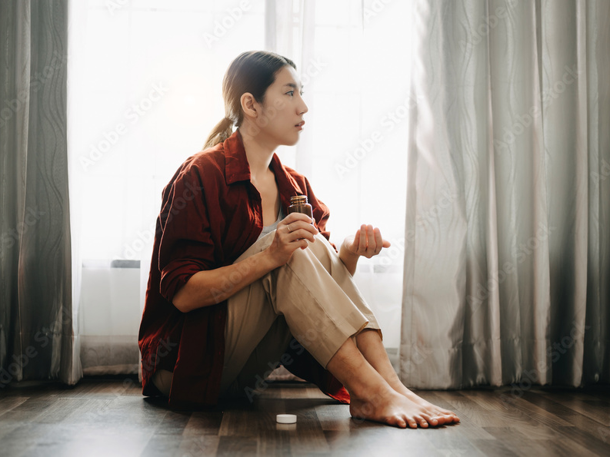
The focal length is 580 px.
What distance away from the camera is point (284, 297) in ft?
4.76

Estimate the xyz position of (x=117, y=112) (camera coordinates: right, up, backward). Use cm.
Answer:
(-67, 42, -210)

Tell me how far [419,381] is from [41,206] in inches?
56.4

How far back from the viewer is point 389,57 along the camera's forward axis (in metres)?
2.16

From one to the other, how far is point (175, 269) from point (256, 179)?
40cm

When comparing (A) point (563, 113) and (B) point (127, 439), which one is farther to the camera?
(A) point (563, 113)

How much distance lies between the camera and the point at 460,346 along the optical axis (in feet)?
6.66

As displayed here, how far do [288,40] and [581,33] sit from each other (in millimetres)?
1086

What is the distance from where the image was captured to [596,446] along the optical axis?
1.23m

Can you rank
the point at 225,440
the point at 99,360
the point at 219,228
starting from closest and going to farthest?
the point at 225,440 → the point at 219,228 → the point at 99,360

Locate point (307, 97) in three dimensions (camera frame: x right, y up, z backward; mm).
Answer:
(9, 473, -2093)

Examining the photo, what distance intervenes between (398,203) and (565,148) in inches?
26.3

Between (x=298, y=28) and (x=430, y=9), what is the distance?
48 centimetres

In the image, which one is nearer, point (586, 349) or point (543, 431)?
point (543, 431)

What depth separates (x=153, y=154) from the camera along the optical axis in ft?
6.78

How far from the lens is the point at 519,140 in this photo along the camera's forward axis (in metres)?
2.13

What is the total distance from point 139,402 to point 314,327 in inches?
24.2

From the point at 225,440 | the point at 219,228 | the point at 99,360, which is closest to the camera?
the point at 225,440

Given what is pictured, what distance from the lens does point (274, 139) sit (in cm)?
174

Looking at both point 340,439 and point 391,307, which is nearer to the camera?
point 340,439

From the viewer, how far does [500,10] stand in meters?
2.13

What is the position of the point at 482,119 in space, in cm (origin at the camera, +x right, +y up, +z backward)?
(66, 40, -212)

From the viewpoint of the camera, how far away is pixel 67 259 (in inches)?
78.1
